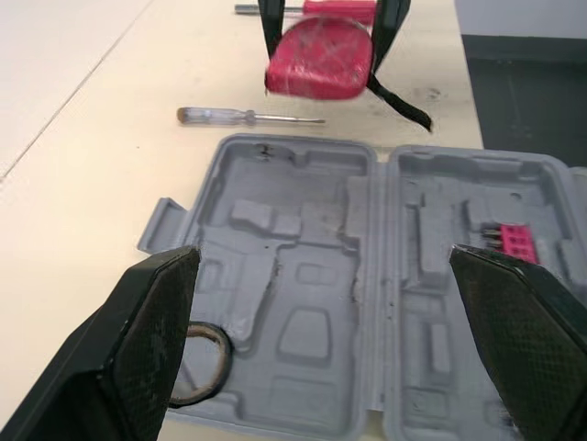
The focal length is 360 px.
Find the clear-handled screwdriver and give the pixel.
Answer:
(249, 116)

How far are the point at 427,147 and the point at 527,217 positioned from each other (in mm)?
77

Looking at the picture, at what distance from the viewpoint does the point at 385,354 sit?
177 millimetres

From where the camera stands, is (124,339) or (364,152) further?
(364,152)

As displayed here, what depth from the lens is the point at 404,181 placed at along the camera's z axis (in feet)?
0.82

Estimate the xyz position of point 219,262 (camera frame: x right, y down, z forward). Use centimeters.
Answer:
(-4.8, 2.6, 22.7)

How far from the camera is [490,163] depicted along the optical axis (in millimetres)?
245

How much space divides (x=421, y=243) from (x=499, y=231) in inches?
1.93

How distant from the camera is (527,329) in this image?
0.07 meters

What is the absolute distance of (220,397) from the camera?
17.9 centimetres

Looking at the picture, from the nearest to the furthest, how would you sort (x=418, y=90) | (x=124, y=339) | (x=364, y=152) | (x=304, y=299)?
(x=124, y=339) → (x=304, y=299) → (x=364, y=152) → (x=418, y=90)

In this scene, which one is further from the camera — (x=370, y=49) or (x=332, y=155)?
(x=332, y=155)

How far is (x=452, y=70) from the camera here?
0.34 metres

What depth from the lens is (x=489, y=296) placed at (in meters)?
0.08

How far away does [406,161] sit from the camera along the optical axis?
0.25 metres

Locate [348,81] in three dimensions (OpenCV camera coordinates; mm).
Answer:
(28, -74, 192)

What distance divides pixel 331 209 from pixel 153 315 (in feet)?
0.61

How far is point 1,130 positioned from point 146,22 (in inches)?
8.33
